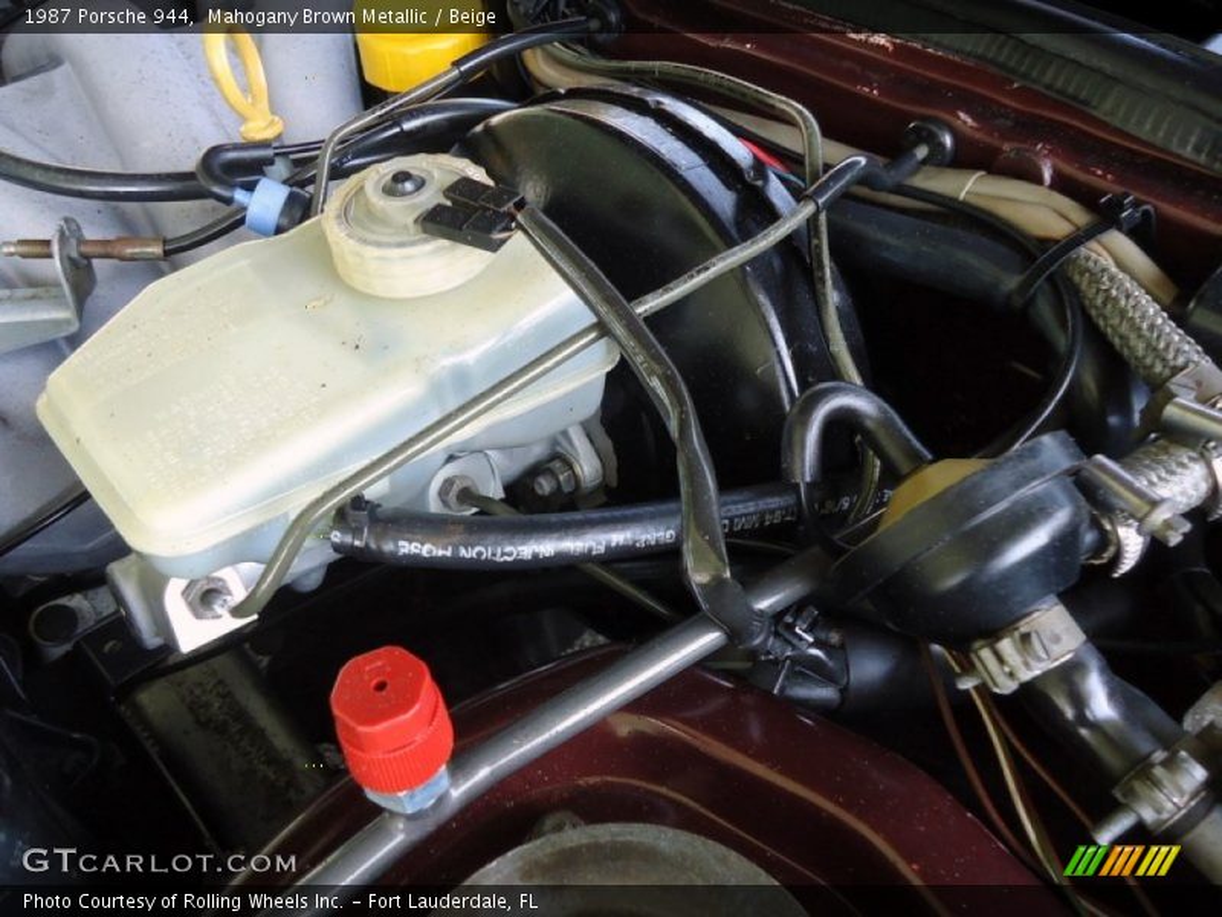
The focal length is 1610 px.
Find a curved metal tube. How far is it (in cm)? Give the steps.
Position in the image: (859, 419)
Edge pixels: (781, 440), (915, 434)
Span in pixels = sqrt((915 - 781)^2 + (440 - 434)^2) = 134 px
Real span: about 4.1 cm
Distance = focal length * real span / span in pixels = 1610 * 4.1 / 134 = 49.3 cm
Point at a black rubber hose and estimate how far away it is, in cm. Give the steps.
Position in the image: (550, 535)
Edge pixels: (335, 544), (793, 521)
Span in pixels = sqrt((793 - 335)^2 + (544 - 521)^2) = 459 px
Real span: about 14.0 cm
Distance = focal length * real span / span in pixels = 1610 * 14.0 / 459 = 49.1 cm
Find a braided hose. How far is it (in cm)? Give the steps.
Position in the image: (1132, 320)
Edge pixels: (1071, 257), (1183, 372)
Span in pixels = sqrt((1183 - 1071)^2 + (372 - 257)^2) = 161 px
Real span: about 5.2 cm
Distance = focal length * real span / span in pixels = 1610 * 5.2 / 161 = 52.0 cm
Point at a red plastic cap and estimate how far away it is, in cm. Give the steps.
Position in the image: (391, 720)
Edge pixels: (373, 651), (410, 790)
Span in pixels = sqrt((410 - 373)^2 + (790 - 651)^2) = 144 px
Real span: about 3.8 cm
Distance = focal length * real span / span in pixels = 1610 * 3.8 / 144 = 42.5 cm
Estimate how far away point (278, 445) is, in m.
0.47
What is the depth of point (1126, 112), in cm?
57.7
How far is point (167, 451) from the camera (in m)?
0.47
